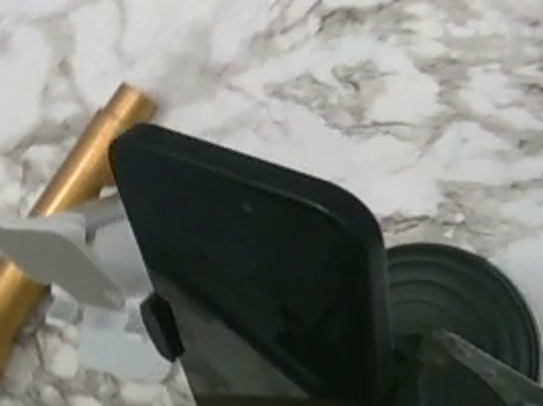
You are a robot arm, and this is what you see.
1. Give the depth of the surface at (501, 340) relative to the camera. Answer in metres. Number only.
0.383
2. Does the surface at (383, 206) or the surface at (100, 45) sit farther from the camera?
surface at (100, 45)
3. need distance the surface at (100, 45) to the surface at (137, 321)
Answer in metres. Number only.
0.192
